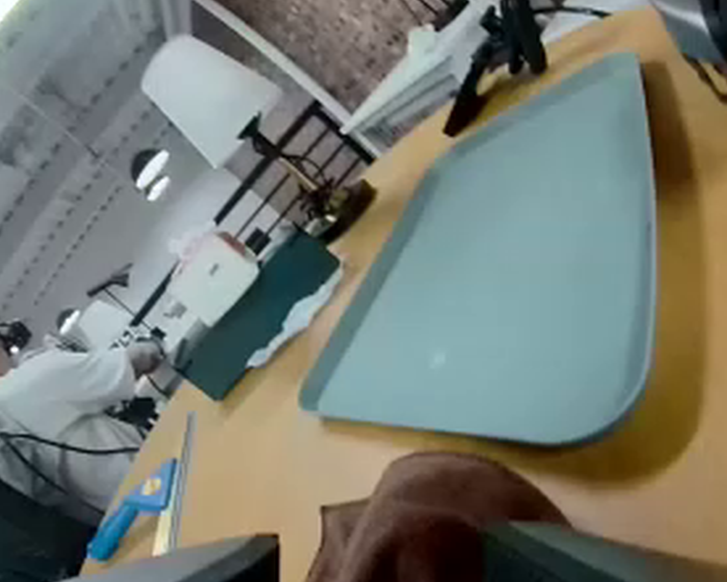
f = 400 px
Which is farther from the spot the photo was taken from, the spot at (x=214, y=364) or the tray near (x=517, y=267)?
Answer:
the spot at (x=214, y=364)
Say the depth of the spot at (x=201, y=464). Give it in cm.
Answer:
38.1 centimetres
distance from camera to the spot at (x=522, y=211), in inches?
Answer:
11.8 inches
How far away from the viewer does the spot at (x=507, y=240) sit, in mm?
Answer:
292 millimetres
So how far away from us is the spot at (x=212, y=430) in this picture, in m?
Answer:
0.433 metres
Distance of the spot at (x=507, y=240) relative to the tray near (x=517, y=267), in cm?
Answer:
3.6 centimetres
